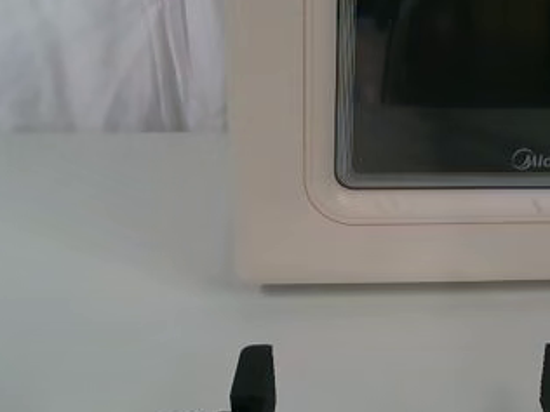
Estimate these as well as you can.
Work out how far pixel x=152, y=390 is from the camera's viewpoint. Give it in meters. I'd say 0.364 m.
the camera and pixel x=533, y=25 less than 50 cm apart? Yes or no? Yes
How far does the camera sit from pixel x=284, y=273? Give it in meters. 0.394 m from the camera.
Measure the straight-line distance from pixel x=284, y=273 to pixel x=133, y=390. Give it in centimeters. That's roughly 9.6 cm.
